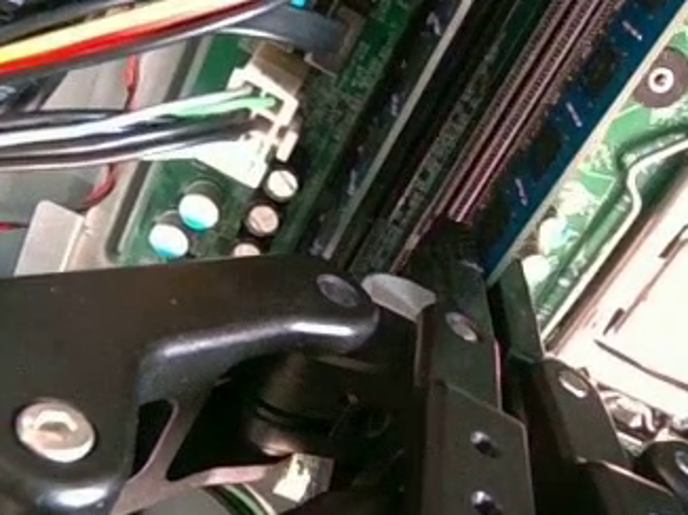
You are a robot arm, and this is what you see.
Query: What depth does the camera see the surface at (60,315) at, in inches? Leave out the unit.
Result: 3.5
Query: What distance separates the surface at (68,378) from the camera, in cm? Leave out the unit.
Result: 8.0
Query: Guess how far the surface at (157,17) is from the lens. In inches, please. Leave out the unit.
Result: 4.6
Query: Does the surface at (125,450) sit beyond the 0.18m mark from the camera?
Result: No.
